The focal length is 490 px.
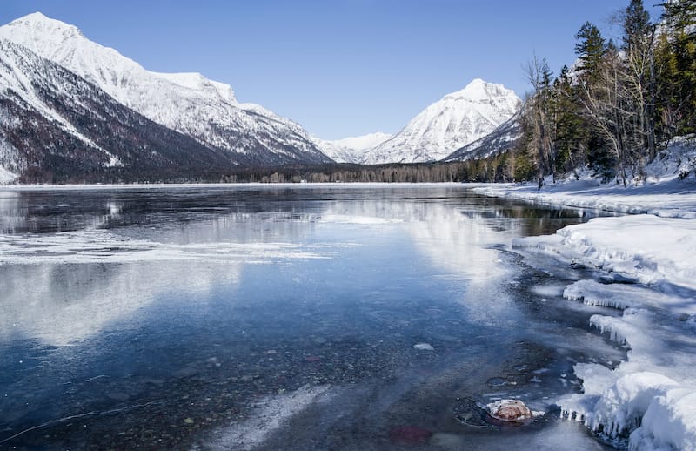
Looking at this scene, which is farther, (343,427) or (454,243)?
(454,243)

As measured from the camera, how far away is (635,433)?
198 inches

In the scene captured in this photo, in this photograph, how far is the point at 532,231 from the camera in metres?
25.0

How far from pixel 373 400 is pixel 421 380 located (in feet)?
3.16

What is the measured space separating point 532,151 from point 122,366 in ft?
260

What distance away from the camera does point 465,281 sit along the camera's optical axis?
13.5m

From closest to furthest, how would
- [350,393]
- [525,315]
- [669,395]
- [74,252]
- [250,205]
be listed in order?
1. [669,395]
2. [350,393]
3. [525,315]
4. [74,252]
5. [250,205]

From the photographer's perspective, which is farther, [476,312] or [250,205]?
[250,205]

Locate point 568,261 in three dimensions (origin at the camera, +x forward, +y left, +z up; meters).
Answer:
(16.62, -7.44, -1.22)

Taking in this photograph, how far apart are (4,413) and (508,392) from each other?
6358 millimetres

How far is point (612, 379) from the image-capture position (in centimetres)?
684

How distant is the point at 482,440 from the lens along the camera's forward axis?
5422 mm

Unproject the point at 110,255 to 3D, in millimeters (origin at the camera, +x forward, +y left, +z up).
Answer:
(17594, 8468, -1072)

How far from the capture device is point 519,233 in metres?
24.0

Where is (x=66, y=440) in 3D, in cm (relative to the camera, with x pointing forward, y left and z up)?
(539, 308, -236)

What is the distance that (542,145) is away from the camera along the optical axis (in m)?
73.9

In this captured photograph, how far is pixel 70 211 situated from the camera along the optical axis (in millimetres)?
42656

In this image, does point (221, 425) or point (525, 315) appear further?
point (525, 315)

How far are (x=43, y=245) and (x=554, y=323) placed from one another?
1943 centimetres

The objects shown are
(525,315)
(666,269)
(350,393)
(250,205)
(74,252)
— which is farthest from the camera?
(250,205)

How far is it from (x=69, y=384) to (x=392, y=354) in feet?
15.6

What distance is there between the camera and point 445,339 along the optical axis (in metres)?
8.80

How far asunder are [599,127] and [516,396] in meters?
51.5
